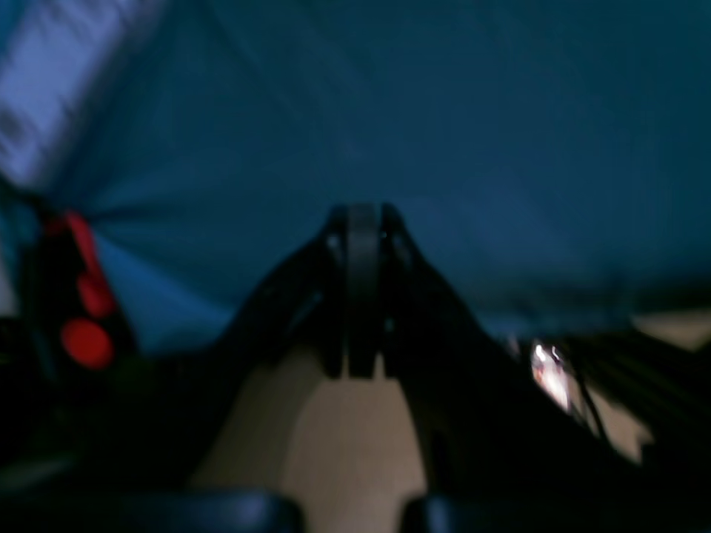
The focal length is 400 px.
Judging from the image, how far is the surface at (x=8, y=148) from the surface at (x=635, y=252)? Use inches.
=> around 11.7 inches
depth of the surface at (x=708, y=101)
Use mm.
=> around 152 millimeters
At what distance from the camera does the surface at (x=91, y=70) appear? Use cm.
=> around 20.2 centimeters
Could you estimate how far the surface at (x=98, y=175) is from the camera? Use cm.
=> around 22.2 centimeters
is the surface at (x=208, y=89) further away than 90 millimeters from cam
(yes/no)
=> yes
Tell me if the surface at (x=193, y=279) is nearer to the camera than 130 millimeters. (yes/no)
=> no
